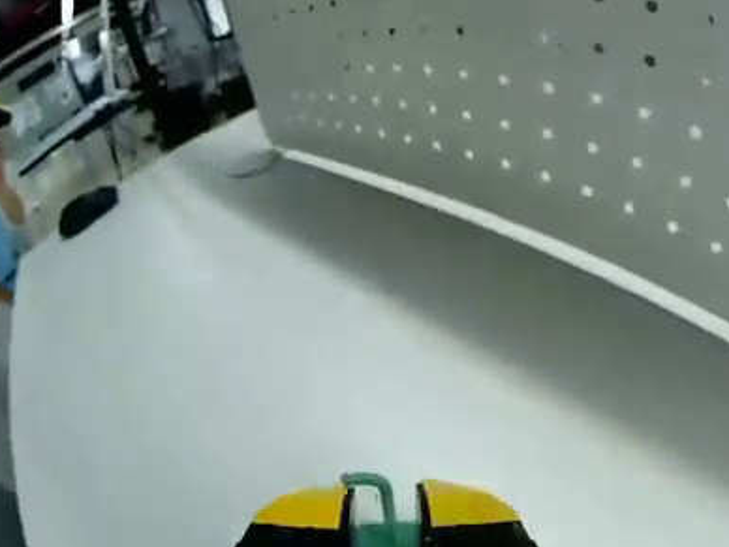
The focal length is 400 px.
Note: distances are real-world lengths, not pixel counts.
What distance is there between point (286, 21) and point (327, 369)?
274 mm

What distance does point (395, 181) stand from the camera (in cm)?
30.6

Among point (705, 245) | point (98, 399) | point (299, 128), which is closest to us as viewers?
point (705, 245)

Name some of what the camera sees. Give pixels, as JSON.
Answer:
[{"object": "green hook", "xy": [374, 532]}]

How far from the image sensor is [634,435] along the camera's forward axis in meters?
0.131

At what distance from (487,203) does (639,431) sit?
165mm

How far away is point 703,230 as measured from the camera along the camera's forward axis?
0.451 ft

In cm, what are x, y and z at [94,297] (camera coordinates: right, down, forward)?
(-23.8, 1.8, 29.3)

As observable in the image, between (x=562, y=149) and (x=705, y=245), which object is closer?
(x=705, y=245)

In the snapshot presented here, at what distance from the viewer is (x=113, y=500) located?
5.89 inches

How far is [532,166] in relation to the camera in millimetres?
202

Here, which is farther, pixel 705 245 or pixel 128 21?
pixel 128 21

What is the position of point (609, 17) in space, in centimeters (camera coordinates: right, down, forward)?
(10.2, -11.3, 12.0)

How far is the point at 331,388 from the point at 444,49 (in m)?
0.193

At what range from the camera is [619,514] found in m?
0.109

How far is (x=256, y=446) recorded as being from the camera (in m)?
0.167

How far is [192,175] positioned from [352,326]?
1.136 ft

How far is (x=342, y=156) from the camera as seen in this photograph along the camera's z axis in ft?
1.108
